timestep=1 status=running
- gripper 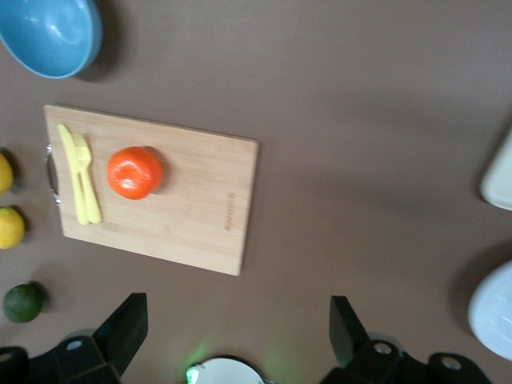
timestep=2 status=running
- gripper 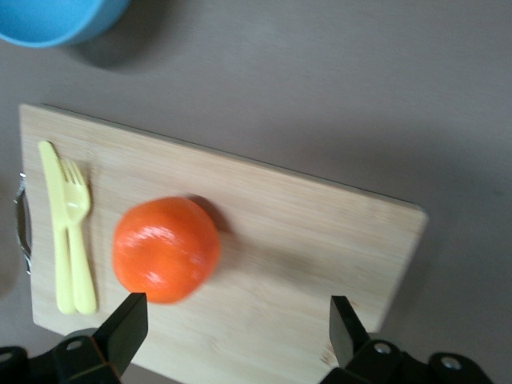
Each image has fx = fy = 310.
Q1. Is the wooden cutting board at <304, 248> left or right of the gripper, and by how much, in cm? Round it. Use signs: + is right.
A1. 5

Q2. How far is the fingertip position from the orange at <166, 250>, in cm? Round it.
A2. 7

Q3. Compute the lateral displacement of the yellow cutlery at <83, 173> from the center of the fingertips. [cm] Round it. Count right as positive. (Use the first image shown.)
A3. -27

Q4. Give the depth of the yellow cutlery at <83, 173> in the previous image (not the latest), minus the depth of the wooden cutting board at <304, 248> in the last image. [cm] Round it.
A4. 26

